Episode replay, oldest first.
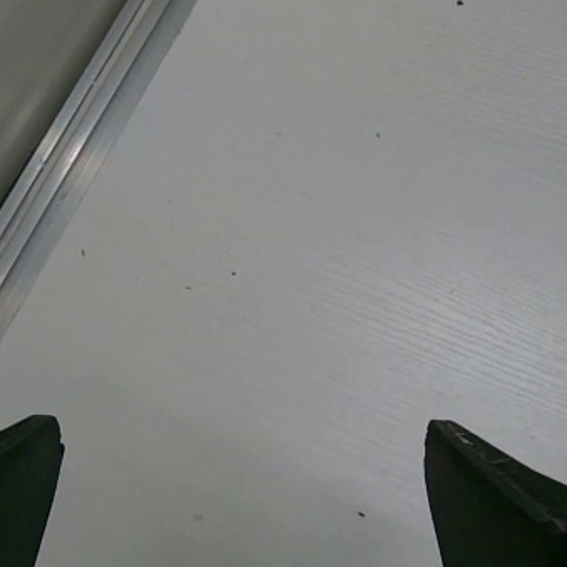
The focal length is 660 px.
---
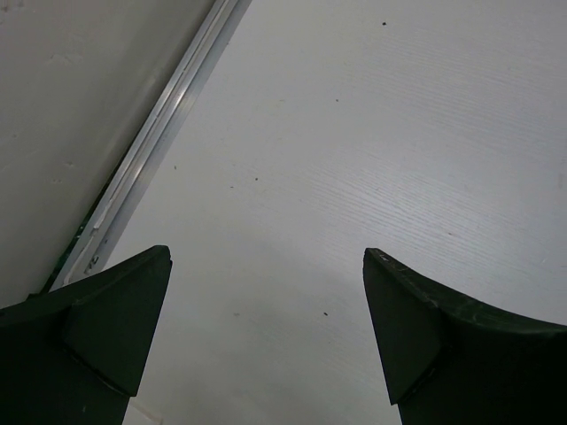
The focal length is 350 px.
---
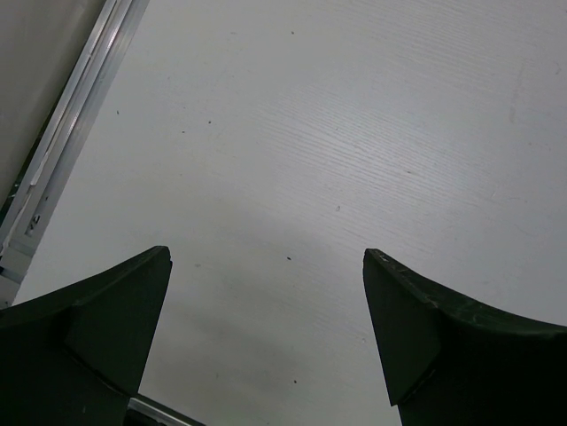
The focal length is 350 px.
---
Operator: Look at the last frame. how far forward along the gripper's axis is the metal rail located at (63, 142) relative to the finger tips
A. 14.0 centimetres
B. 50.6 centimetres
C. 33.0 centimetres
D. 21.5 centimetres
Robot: D
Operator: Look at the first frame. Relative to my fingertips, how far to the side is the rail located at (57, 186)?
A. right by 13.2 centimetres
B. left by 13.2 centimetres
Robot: B
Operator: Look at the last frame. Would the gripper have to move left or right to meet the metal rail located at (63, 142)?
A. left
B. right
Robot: A
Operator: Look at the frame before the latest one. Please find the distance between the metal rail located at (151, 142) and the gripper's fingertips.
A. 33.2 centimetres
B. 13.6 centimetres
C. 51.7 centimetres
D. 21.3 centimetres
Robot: A
